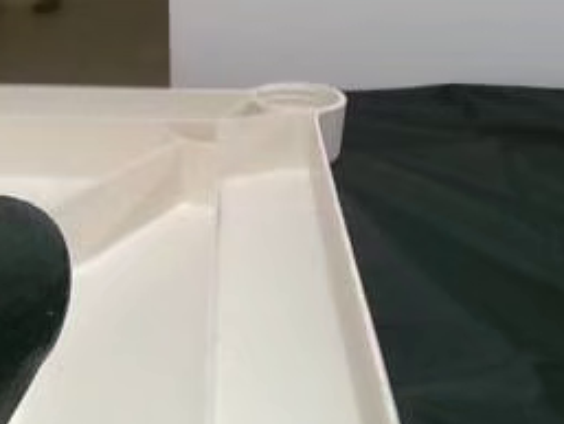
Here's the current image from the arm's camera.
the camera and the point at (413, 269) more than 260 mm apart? yes
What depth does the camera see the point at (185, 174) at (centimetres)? Somewhere near 44.9 cm.
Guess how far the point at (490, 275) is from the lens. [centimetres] Close to 42.0 cm.
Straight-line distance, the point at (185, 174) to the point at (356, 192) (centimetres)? It comes to 9.4 cm.
